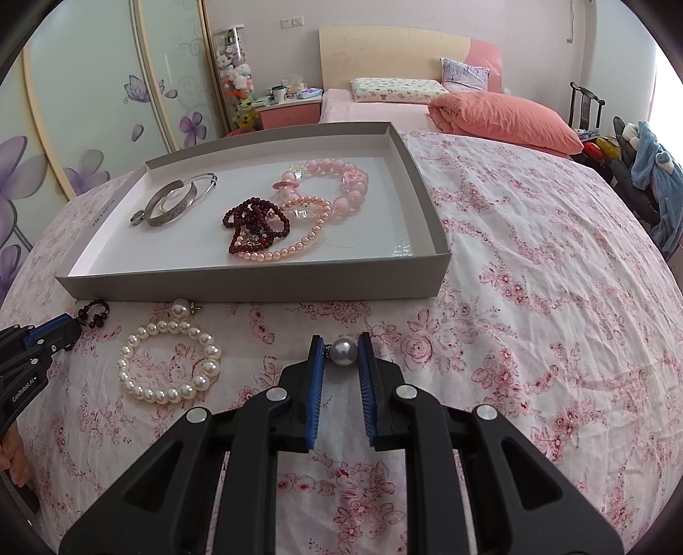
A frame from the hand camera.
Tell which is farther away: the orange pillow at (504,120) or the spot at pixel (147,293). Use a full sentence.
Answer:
Between the orange pillow at (504,120) and the spot at pixel (147,293), the greater distance from the camera belongs to the orange pillow at (504,120).
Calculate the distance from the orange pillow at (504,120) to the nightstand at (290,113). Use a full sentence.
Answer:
The straight-line distance between the orange pillow at (504,120) and the nightstand at (290,113) is 1420 millimetres.
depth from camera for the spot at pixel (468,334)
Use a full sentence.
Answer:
The distance between the lens and the spot at pixel (468,334) is 129 millimetres.
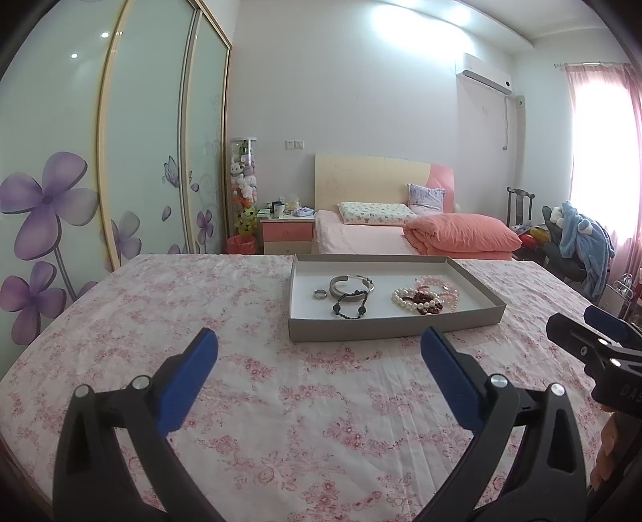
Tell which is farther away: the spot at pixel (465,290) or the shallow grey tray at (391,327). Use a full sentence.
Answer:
Between the spot at pixel (465,290) and the shallow grey tray at (391,327), the greater distance from the camera belongs to the spot at pixel (465,290).
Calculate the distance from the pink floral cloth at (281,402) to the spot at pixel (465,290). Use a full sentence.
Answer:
The straight-line distance between the pink floral cloth at (281,402) and the spot at pixel (465,290) is 381 millimetres.
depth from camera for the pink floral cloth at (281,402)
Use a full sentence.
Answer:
The distance between the lens and the pink floral cloth at (281,402) is 206 millimetres.
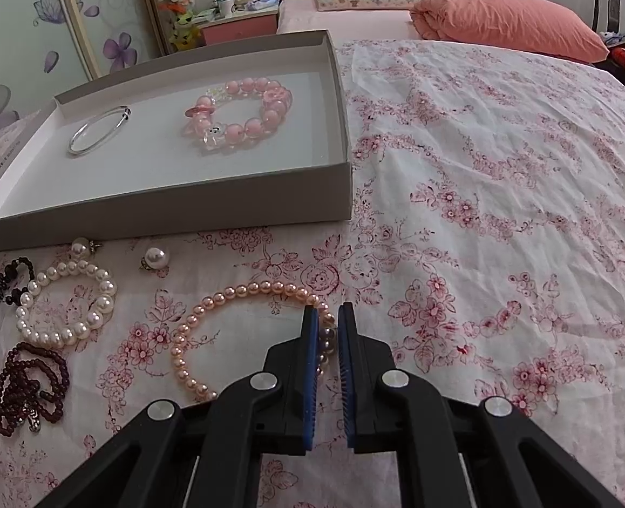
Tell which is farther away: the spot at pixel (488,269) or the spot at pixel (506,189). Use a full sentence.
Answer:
Between the spot at pixel (488,269) and the spot at pixel (506,189), the greater distance from the camera belongs to the spot at pixel (506,189).
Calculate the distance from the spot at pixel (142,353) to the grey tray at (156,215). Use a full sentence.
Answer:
The straight-line distance between the spot at pixel (142,353) and the grey tray at (156,215) is 67 millimetres.
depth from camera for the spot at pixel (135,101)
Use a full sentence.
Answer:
The distance between the lens and the spot at pixel (135,101) is 276 millimetres.
